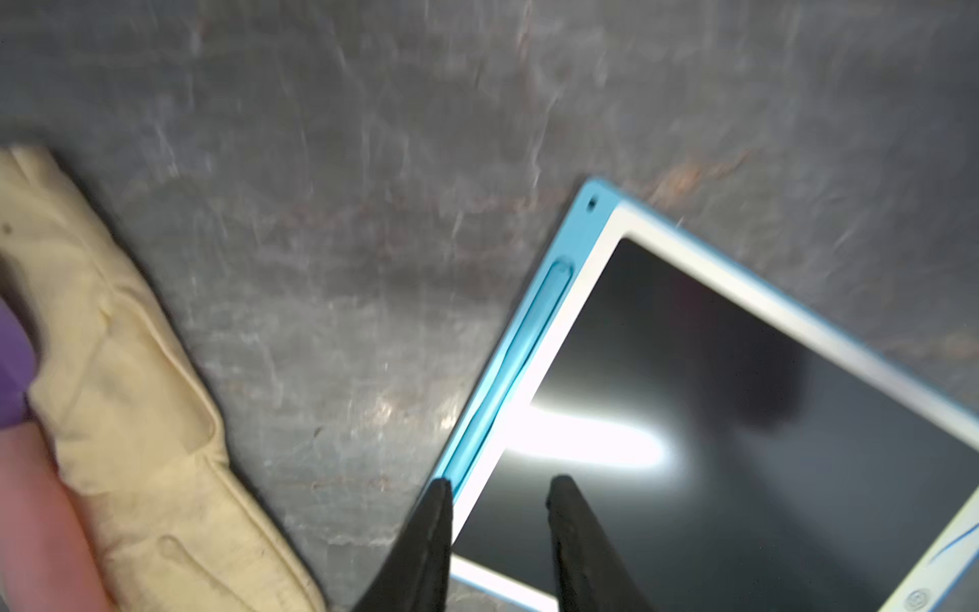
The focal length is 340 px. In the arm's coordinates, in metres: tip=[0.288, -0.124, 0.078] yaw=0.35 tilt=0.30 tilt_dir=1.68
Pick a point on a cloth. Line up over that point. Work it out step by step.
Cloth: pixel (188, 546)
Where the gripper would land: (480, 391)
Error right in the image ~ -0.137 m
Error up in the image ~ -0.067 m
Image right, in the arm's axes = (cos(yaw), sin(yaw)) = (cos(0.35), sin(0.35)) = (0.939, 0.343)
Image up, in the arm's axes = (-sin(yaw), cos(yaw)) = (-0.343, 0.939)
Move = error right * image right + error up * image up = -0.137 * (0.939, 0.343) + (-0.067) * (-0.343, 0.939) = (-0.106, -0.110) m
Goal = tip + move = (0.288, -0.124) + (-0.106, -0.110) = (0.182, -0.234) m
Distance to move = sqrt((-0.106)**2 + (-0.110)**2) = 0.153 m
Lined up before the move (within 0.02 m)? 0.153 >= 0.02, so no
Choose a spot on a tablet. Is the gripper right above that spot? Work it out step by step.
Tablet: pixel (770, 464)
Where the gripper would land: (480, 391)
Error right in the image ~ 0.145 m
Error up in the image ~ -0.040 m
Image right, in the arm's axes = (cos(yaw), sin(yaw)) = (cos(0.35), sin(0.35)) = (0.939, 0.343)
Image up, in the arm's axes = (-sin(yaw), cos(yaw)) = (-0.343, 0.939)
Move = error right * image right + error up * image up = 0.145 * (0.939, 0.343) + (-0.040) * (-0.343, 0.939) = (0.150, 0.012) m
Goal = tip + move = (0.288, -0.124) + (0.150, 0.012) = (0.438, -0.112) m
Distance to move = sqrt(0.150**2 + 0.012**2) = 0.150 m
Lined up (within 0.02 m)? 0.150 >= 0.02, so no
